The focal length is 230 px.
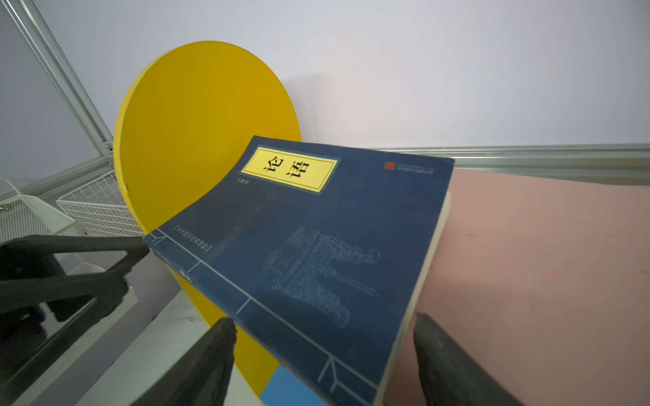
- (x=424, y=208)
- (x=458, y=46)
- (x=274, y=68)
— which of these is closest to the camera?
(x=424, y=208)

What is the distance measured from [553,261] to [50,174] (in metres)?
0.776

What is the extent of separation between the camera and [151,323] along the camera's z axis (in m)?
0.626

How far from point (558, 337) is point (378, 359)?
0.271 feet

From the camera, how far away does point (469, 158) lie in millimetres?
270

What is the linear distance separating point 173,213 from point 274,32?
24.5 centimetres

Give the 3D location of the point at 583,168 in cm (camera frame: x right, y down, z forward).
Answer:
(27.5, -2.8, 23.7)

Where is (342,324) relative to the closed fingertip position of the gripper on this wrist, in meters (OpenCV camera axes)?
(0.010, 0.000, 0.001)

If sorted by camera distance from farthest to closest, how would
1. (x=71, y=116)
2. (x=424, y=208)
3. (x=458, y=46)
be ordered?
(x=71, y=116) → (x=458, y=46) → (x=424, y=208)

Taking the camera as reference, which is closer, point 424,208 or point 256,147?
point 424,208

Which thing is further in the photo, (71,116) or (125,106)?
(71,116)

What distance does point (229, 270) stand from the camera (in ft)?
0.421

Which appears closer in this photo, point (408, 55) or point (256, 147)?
point (256, 147)

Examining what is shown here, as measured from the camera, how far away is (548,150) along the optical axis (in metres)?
0.252

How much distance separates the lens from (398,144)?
1.027 ft

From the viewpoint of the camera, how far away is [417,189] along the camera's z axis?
134 millimetres

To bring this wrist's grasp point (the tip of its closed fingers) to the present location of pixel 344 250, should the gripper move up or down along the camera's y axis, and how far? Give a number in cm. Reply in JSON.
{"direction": "up", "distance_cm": 2.4}

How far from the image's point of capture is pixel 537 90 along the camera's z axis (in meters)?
0.236

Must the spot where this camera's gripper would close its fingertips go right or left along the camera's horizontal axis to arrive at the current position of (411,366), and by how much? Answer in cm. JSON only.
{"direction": "right", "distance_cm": 4.0}

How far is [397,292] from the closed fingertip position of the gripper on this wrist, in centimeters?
3.7

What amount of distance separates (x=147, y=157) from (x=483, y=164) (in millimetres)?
335

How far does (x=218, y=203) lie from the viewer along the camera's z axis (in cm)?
17.3

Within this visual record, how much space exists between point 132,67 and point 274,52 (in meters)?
0.300

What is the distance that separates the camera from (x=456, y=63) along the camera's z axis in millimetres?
247

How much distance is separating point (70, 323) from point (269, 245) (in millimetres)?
120

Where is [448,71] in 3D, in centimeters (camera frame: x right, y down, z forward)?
(14.2, -13.1, 25.3)

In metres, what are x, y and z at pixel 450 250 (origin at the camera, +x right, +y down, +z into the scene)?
(0.083, 0.032, 0.145)
